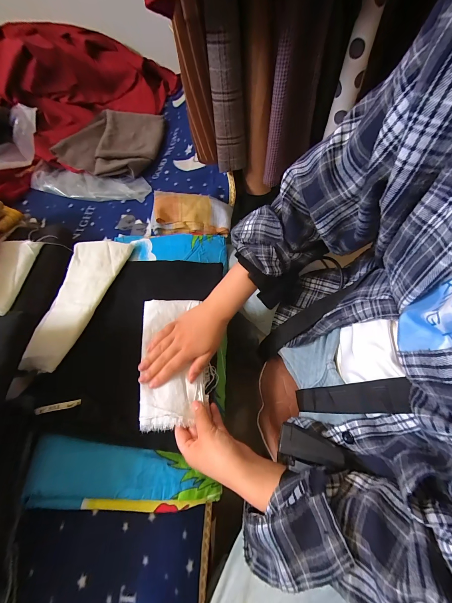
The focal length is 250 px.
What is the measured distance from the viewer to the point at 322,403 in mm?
330

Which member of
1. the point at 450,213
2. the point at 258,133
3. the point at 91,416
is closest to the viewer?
the point at 450,213

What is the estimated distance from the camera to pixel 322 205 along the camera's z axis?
27.9cm

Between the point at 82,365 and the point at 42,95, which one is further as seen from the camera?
the point at 42,95

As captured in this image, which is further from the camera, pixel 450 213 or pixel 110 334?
pixel 110 334

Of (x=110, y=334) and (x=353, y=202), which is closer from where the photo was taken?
(x=353, y=202)

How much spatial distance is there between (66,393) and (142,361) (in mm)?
113

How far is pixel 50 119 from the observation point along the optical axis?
0.763m

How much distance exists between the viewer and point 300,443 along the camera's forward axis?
28.7 cm

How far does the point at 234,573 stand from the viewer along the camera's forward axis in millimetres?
327

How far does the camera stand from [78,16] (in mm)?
701

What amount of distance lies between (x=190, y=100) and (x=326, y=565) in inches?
27.24

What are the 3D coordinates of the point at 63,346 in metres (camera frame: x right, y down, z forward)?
(-0.263, 0.072, 0.411)

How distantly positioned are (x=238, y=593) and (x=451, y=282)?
410mm

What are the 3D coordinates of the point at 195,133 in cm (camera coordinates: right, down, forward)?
(-6.8, -36.8, 55.7)

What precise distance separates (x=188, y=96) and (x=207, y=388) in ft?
1.782

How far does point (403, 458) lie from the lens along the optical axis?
0.654 feet

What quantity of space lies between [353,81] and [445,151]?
1.479 feet

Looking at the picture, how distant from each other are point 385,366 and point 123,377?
356 mm

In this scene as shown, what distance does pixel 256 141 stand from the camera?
1.897 feet

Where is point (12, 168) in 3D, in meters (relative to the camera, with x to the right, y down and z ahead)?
(-0.552, -0.344, 0.660)

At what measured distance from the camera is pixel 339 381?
0.304 meters

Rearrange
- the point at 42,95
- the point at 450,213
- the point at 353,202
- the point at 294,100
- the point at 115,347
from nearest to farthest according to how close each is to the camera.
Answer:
the point at 450,213, the point at 353,202, the point at 115,347, the point at 294,100, the point at 42,95
